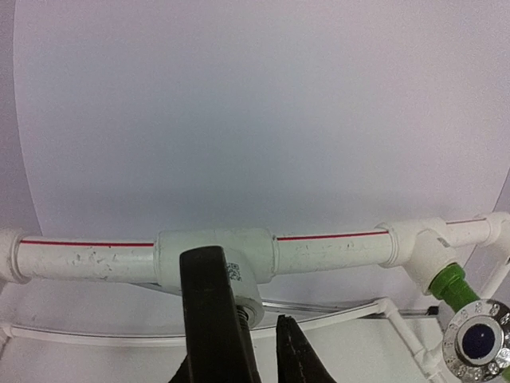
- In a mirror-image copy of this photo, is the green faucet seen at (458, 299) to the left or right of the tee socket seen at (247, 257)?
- Left
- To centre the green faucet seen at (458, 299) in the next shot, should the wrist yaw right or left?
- Right
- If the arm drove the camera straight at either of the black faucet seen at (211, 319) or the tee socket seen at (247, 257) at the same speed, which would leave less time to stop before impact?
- The black faucet
